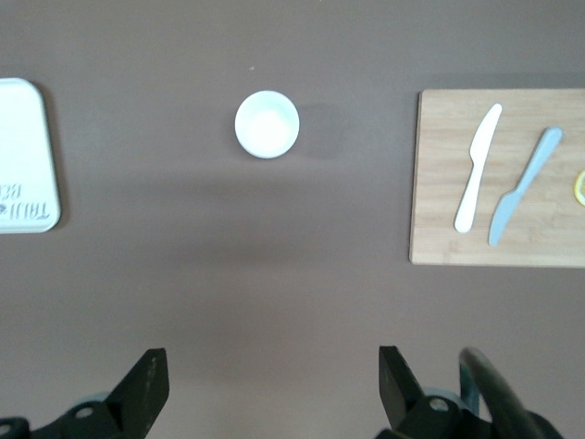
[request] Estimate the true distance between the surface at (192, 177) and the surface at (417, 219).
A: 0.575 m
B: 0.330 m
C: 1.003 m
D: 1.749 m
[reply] B
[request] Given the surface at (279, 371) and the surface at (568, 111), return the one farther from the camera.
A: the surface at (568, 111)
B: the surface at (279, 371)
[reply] B
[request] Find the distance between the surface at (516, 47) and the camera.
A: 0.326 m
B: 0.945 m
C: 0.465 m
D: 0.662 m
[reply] C
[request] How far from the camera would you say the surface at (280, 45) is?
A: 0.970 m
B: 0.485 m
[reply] B
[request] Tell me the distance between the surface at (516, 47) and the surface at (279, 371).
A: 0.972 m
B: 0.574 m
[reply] B
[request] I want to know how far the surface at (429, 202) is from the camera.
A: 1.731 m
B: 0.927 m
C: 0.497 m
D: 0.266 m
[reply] C
